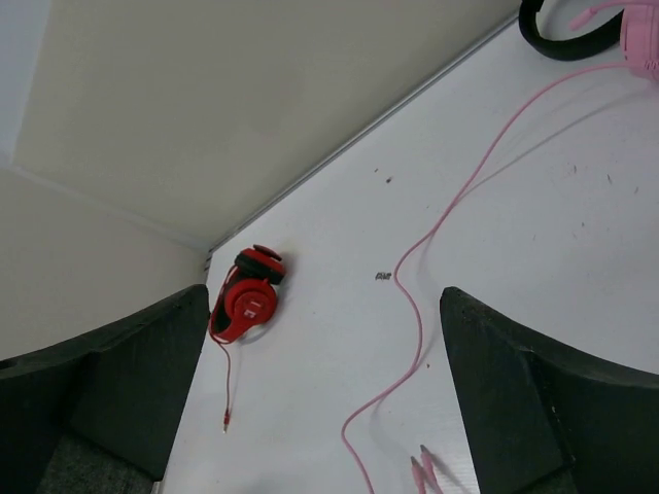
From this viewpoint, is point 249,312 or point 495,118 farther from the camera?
point 249,312

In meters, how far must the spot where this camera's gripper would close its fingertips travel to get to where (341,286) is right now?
0.469

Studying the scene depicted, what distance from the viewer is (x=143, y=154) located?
2.783 ft

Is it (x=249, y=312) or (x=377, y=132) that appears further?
(x=377, y=132)

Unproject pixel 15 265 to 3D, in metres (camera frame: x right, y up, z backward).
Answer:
(-0.646, -0.042, -0.799)

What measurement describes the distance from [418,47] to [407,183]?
0.785 ft

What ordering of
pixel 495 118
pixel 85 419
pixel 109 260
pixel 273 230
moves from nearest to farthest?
pixel 85 419
pixel 495 118
pixel 273 230
pixel 109 260

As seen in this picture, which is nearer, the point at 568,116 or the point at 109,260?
the point at 568,116

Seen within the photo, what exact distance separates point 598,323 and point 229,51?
643 mm

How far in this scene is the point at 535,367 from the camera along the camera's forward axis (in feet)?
0.256

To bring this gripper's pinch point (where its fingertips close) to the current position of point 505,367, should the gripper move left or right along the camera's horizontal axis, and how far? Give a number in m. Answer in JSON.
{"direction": "right", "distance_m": 0.044}

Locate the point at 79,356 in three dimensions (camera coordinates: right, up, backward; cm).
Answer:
(-5.2, -2.3, -8.1)

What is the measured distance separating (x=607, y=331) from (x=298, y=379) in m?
0.408

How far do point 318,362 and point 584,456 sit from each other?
0.539m

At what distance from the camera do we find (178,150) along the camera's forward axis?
83.9 centimetres

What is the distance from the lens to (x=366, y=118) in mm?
775

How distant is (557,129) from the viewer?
45.4cm

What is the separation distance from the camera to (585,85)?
451 millimetres

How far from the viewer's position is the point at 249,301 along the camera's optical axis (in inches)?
26.56

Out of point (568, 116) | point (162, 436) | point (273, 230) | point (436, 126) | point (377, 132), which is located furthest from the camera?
point (273, 230)

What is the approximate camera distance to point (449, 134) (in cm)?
58.5

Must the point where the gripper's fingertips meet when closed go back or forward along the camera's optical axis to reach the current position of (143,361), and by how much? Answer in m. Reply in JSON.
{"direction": "back", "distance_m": 0.048}

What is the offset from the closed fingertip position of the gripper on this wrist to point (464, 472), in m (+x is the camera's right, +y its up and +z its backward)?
(0.122, -0.192, -0.220)

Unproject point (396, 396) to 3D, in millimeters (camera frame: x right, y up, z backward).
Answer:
(67, -174, -459)

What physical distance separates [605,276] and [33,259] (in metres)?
0.987

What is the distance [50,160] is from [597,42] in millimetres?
1001

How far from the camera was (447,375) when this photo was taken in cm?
42.5
